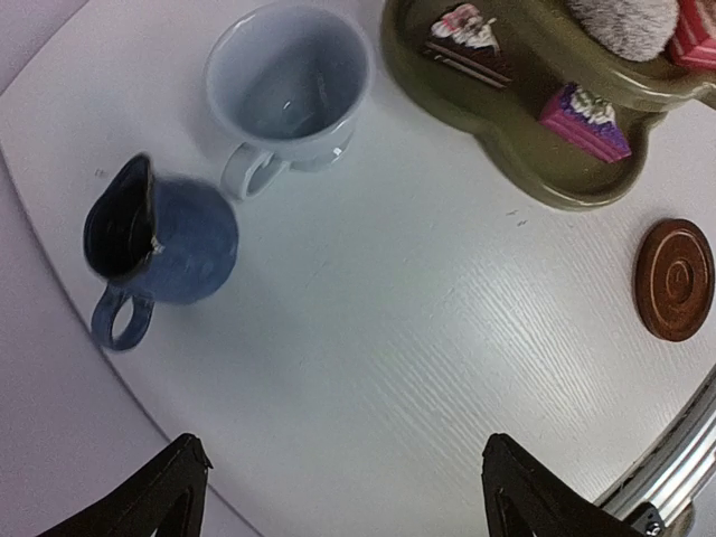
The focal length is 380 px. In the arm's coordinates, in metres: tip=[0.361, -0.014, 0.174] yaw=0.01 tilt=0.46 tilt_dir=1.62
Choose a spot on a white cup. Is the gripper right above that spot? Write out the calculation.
White cup: pixel (289, 72)
Spot straight below the gripper: (352, 342)
Gap right in the image ≈ -0.038 m
Gap up in the image ≈ 0.173 m
Image right, in the arm's axes = (cos(yaw), sin(yaw)) = (cos(0.01), sin(0.01)) = (1.000, 0.010)
Image up, in the arm's axes = (-sin(yaw), cos(yaw)) = (-0.010, 1.000)
Move = gap right × image right + gap up × image up = -0.038 × (1.000, 0.010) + 0.173 × (-0.010, 1.000) = (-0.040, 0.173) m
Target = tip + move = (0.361, -0.014) + (-0.040, 0.173) = (0.321, 0.159) m
Distance to move = √((-0.040)² + 0.173²) = 0.178 m
Lined up (within 0.02 m)? 0.178 ≥ 0.02, so no
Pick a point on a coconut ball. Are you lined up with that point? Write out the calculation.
Coconut ball: pixel (634, 28)
Spot straight below the gripper: (352, 342)
Gap right in the image ≈ 0.124 m
Gap up in the image ≈ 0.153 m
Image right, in the arm's axes = (cos(yaw), sin(yaw)) = (cos(0.01), sin(0.01)) = (1.000, 0.010)
Image up, in the arm's axes = (-sin(yaw), cos(yaw)) = (-0.010, 1.000)
Move = gap right × image right + gap up × image up = 0.124 × (1.000, 0.010) + 0.153 × (-0.010, 1.000) = (0.122, 0.154) m
Target = tip + move = (0.361, -0.014) + (0.122, 0.154) = (0.483, 0.140) m
Distance to move = √(0.122² + 0.154²) = 0.196 m
Lined up (within 0.02 m)? 0.196 ≥ 0.02, so no
